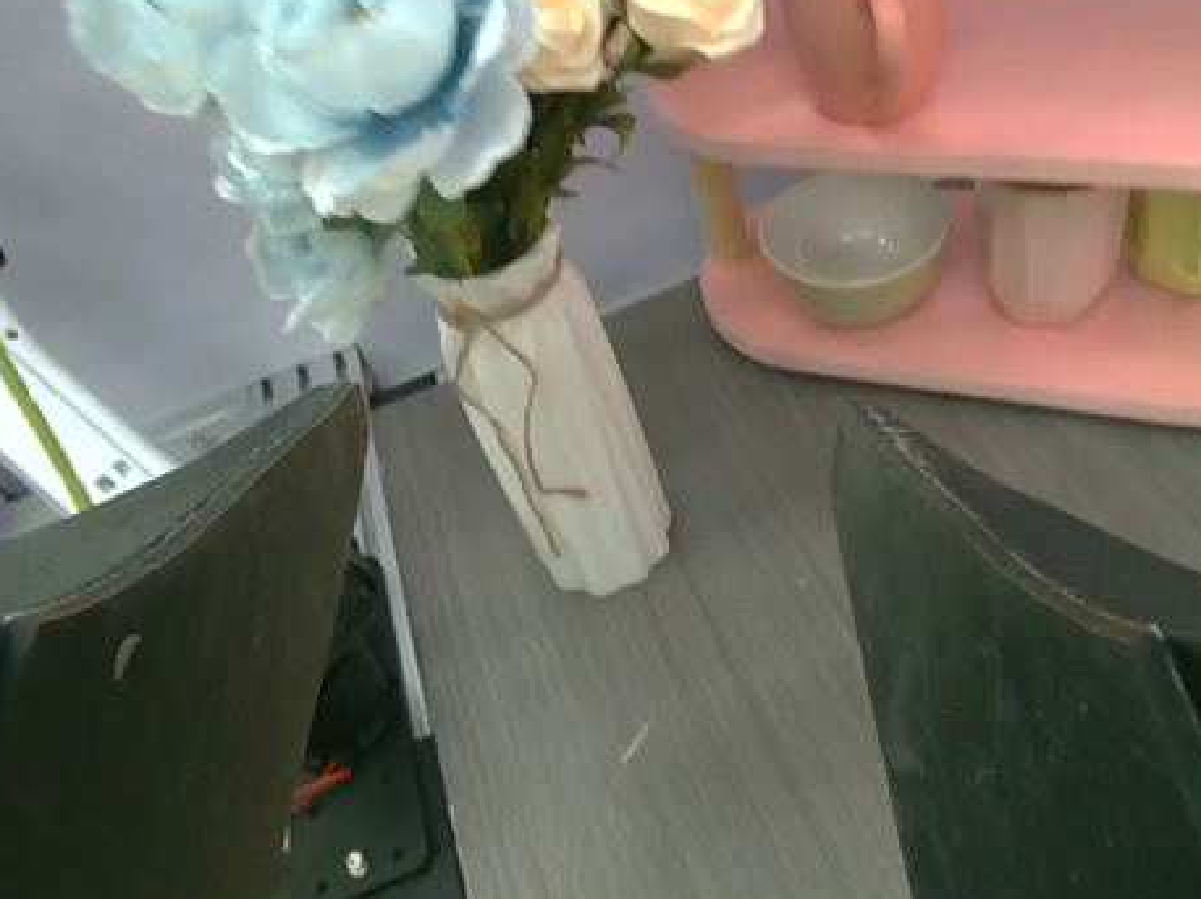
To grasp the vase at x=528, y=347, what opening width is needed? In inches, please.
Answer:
3.1 inches.
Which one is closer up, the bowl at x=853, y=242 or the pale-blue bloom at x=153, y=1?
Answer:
The pale-blue bloom.
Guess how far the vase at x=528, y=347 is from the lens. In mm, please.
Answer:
458 millimetres.
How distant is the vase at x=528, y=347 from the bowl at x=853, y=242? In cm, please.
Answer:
29.1 centimetres.
